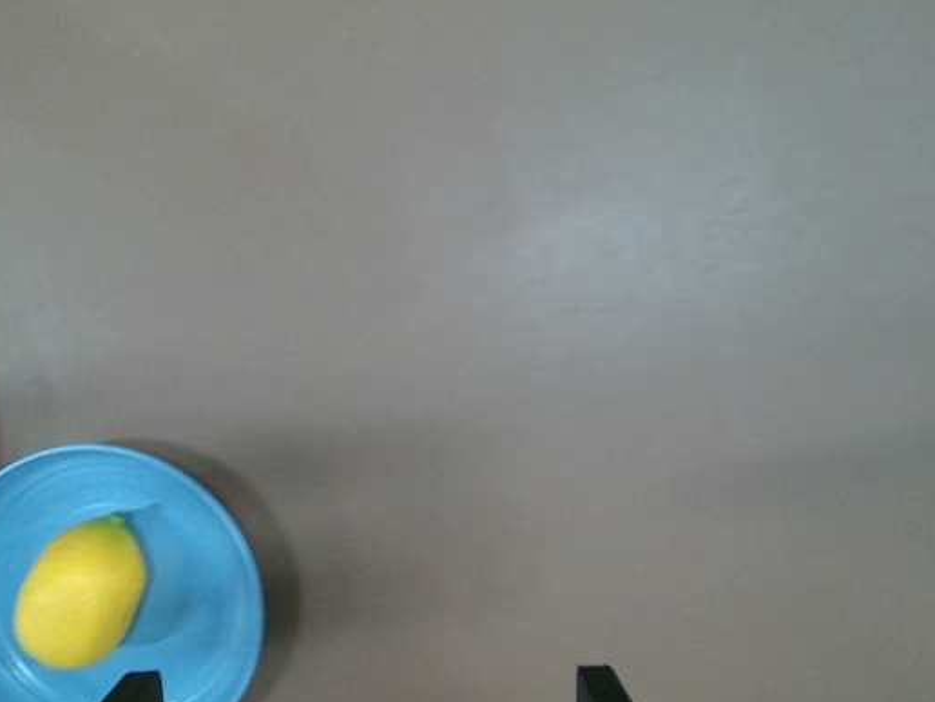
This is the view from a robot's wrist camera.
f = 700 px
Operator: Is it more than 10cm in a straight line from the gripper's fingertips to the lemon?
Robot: Yes
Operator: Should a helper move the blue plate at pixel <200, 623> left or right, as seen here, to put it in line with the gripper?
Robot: Right
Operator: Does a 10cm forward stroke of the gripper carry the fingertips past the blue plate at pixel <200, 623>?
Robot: No
